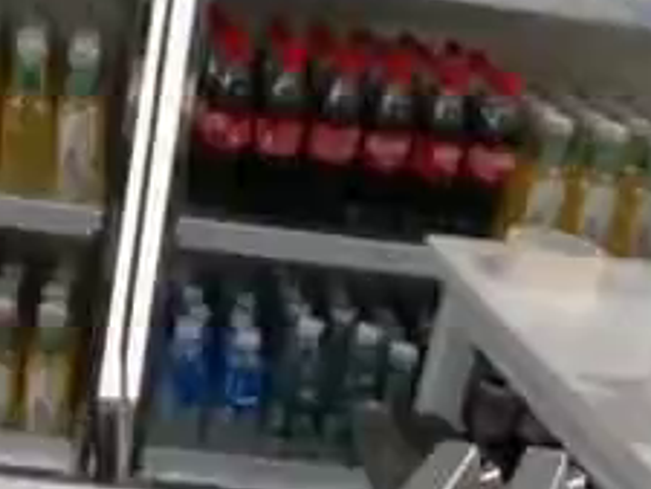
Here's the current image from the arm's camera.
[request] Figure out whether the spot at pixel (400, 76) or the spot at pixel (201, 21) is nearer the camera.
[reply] The spot at pixel (201, 21)
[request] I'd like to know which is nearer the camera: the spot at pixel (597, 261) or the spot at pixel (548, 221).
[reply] The spot at pixel (597, 261)
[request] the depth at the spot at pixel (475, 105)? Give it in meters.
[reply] 1.30 m
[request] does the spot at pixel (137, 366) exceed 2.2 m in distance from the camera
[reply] No
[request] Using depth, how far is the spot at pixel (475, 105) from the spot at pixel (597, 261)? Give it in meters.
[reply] 0.34 m
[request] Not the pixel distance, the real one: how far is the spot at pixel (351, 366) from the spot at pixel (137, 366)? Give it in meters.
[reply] 0.32 m
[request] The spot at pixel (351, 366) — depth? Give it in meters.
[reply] 1.34 m
